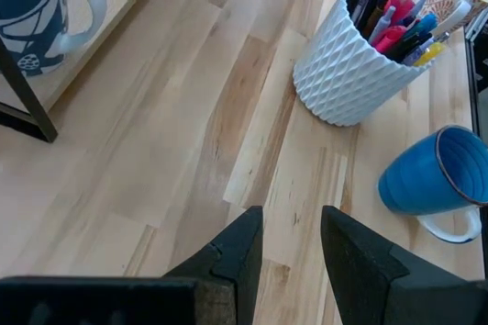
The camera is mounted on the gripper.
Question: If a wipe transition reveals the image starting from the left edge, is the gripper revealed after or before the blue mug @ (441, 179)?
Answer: Before.

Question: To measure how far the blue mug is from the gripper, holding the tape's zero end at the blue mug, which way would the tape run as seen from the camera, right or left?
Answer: Left.

